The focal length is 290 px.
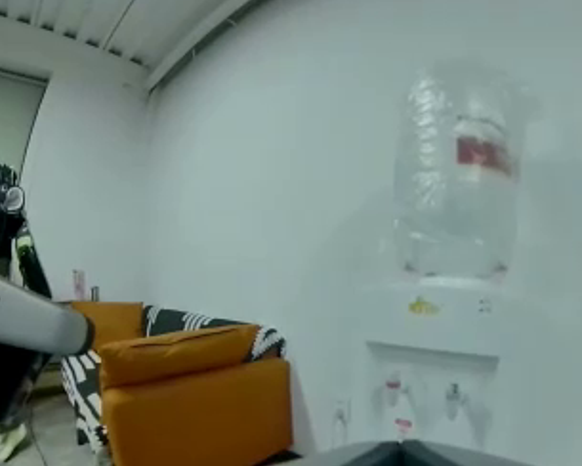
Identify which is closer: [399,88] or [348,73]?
[399,88]

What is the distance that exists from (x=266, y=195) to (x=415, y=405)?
1.15 metres

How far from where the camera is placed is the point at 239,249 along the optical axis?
1503mm

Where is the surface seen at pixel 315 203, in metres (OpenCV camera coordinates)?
(0.094, -0.118, 1.169)

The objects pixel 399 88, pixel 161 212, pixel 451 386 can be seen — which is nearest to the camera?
pixel 451 386

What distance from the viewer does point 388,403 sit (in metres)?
0.46

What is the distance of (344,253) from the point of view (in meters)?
1.02

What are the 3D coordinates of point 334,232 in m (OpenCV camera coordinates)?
(0.157, -0.006, 1.070)

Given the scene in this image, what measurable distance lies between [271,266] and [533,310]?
40.52 inches

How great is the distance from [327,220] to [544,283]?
2.543ft

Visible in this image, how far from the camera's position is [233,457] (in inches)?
35.21

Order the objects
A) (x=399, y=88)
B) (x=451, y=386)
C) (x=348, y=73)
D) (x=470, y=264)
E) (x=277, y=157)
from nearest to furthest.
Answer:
(x=451, y=386) < (x=470, y=264) < (x=399, y=88) < (x=348, y=73) < (x=277, y=157)

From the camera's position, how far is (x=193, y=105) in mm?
2367

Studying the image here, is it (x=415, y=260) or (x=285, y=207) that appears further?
(x=285, y=207)

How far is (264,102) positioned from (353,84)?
0.60 meters

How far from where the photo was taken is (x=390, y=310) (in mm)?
463

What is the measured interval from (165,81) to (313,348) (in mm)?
3275

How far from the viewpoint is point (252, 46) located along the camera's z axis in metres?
1.90

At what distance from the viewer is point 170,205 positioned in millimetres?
2288

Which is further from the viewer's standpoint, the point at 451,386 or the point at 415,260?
the point at 415,260

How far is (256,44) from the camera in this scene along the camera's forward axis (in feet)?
6.12

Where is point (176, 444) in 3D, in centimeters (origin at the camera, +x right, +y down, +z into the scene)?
(-40.1, 61.2, 77.4)

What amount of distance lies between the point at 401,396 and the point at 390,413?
48 millimetres
